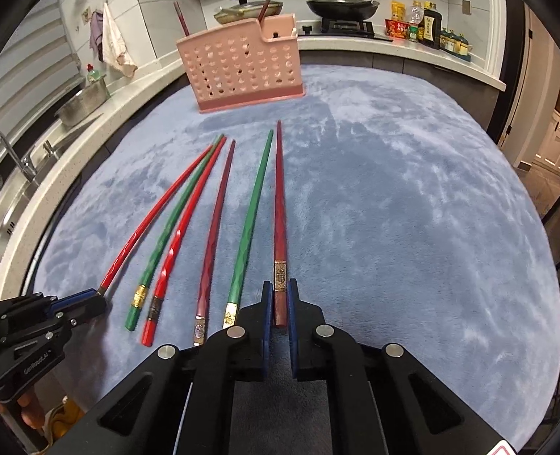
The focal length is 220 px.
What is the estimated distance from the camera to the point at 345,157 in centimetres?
20.3

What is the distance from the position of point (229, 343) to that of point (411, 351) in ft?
0.347

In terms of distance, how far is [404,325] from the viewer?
4.37 inches

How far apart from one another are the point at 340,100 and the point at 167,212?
0.271m

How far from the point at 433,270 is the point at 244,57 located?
346mm

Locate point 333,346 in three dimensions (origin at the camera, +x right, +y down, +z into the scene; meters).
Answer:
(0.017, 0.039, 0.065)

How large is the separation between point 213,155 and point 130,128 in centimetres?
42.2

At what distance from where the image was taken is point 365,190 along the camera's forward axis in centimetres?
17.6

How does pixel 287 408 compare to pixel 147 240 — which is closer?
pixel 287 408

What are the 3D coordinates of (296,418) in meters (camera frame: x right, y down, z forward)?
(0.009, 0.106, 0.091)

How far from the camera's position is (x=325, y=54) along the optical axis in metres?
0.593

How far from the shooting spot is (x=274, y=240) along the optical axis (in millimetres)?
158

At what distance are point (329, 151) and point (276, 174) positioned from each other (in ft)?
0.197

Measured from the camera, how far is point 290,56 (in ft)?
0.852

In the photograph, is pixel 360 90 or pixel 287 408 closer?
pixel 287 408

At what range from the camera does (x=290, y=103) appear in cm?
29.6

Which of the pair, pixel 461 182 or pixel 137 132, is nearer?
pixel 461 182

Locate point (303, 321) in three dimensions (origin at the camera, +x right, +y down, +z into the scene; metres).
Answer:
(0.009, 0.037, 0.082)

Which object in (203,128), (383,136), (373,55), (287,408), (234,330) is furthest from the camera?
(373,55)

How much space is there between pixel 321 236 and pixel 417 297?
0.264 feet

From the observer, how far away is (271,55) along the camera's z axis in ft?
0.840

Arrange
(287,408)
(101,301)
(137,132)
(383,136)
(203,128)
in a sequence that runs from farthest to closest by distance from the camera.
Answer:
(137,132) > (203,128) > (383,136) > (101,301) > (287,408)

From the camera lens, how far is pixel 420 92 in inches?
11.69
